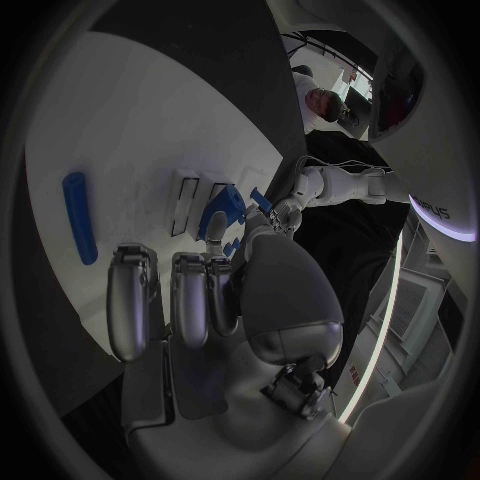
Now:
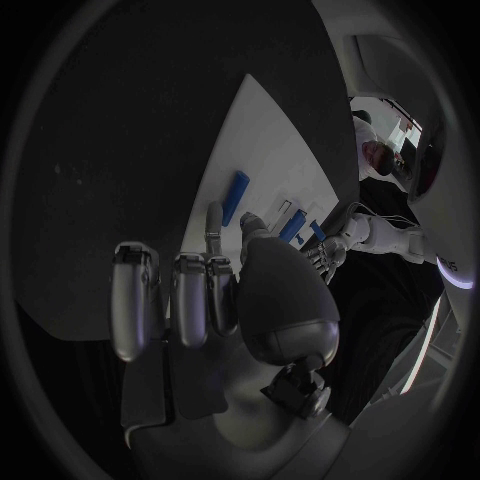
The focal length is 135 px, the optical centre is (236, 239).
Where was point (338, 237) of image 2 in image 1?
[290, 198]
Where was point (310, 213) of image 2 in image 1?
[244, 182]
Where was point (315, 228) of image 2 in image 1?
[257, 198]
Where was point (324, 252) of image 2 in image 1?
[277, 219]
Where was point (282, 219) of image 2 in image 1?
[196, 207]
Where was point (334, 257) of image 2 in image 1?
[289, 222]
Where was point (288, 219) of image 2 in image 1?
[206, 203]
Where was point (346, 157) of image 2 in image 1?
[283, 100]
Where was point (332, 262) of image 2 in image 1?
[288, 228]
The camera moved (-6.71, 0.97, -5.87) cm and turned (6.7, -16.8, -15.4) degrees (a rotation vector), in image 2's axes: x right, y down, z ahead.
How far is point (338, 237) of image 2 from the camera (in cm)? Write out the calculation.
Same point in image 1: (290, 198)
Lens distortion: too large to triangulate
Estimated depth ≈ 37.7 cm
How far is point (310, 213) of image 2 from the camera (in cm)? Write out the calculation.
Same point in image 1: (244, 182)
Lens distortion: too large to triangulate
Estimated depth ≈ 26.1 cm
